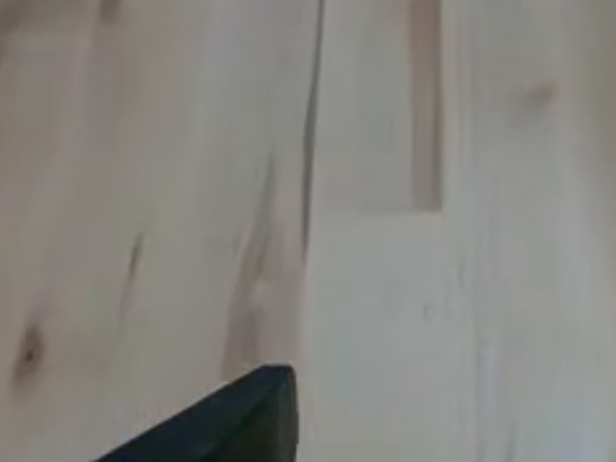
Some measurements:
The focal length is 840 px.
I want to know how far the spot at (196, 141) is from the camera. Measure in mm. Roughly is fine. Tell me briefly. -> Around 298 mm.
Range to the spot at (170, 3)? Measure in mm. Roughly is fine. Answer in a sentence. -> I'd say 333 mm.
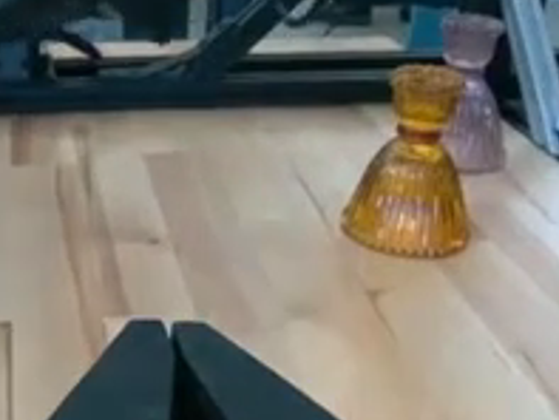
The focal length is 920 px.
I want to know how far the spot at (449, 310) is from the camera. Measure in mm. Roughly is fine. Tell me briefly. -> Around 473 mm.
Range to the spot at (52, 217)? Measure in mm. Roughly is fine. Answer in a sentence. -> I'd say 518 mm.
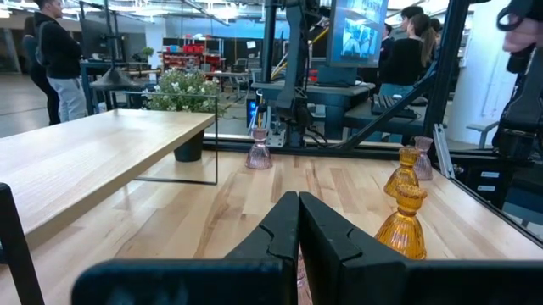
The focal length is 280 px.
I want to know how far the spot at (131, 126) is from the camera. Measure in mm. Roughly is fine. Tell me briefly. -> Around 423 mm.
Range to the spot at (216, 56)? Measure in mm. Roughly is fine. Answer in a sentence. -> I'd say 3112 mm.
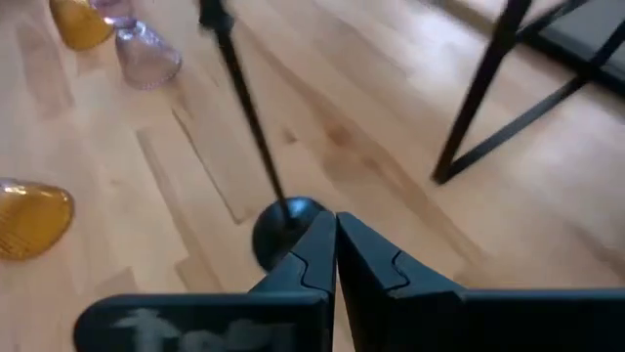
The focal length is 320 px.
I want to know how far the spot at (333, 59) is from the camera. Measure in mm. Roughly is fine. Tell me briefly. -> Around 363 mm.
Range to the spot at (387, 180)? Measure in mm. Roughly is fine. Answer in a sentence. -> I'd say 279 mm.
